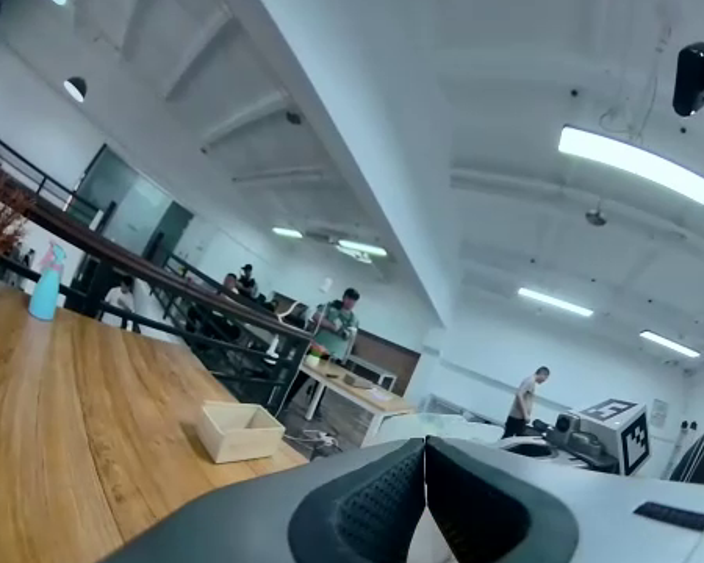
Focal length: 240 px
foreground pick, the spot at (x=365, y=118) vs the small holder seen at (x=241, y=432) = the small holder seen at (x=241, y=432)
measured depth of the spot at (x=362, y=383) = 8 feet
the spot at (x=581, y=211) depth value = 7 feet
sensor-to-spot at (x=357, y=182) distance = 7 feet
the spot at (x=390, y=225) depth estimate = 9 feet
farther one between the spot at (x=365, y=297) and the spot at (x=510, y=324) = the spot at (x=365, y=297)
